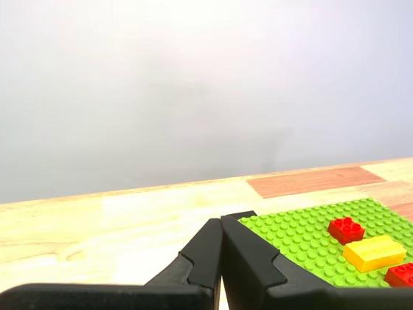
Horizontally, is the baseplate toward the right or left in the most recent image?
right

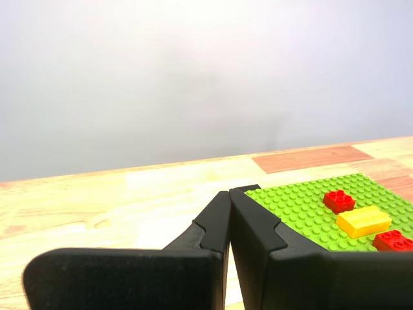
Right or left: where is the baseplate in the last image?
right

